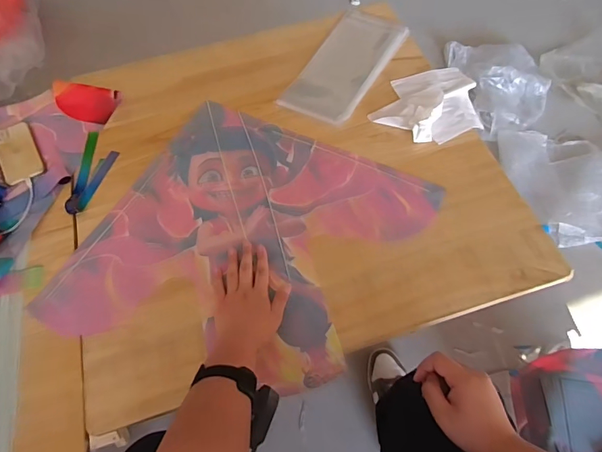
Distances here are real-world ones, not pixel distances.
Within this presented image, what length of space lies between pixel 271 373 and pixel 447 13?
5.517ft

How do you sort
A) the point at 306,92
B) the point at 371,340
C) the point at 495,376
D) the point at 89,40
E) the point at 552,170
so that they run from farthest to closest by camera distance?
1. the point at 89,40
2. the point at 552,170
3. the point at 495,376
4. the point at 306,92
5. the point at 371,340

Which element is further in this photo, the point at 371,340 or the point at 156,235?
the point at 156,235

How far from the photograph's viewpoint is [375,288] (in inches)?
25.83

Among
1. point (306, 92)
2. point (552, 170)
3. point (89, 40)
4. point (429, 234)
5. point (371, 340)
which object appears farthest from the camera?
point (89, 40)

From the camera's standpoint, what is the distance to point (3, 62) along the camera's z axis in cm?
158.3

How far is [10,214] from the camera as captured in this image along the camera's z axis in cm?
74.3

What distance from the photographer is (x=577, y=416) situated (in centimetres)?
62.2

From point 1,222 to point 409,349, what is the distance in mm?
955

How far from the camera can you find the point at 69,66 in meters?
1.725

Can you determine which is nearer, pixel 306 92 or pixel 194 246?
pixel 194 246

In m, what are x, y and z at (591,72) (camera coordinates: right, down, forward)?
(1.107, -0.582, 1.550)

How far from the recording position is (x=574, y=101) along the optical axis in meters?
1.448

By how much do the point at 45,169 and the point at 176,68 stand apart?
33.8 centimetres

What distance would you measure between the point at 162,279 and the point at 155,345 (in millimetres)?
109

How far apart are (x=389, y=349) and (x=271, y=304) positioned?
59.0 cm

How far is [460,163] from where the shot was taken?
0.763 meters

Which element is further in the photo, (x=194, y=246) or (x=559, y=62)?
(x=559, y=62)

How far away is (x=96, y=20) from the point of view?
183.4 cm

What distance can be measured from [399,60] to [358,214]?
15.55 inches

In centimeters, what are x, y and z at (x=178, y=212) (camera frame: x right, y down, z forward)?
(-22.4, -2.3, 73.3)

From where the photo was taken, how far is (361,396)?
3.375 feet

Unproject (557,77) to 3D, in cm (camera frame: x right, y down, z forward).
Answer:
(93.1, -53.8, 147.9)
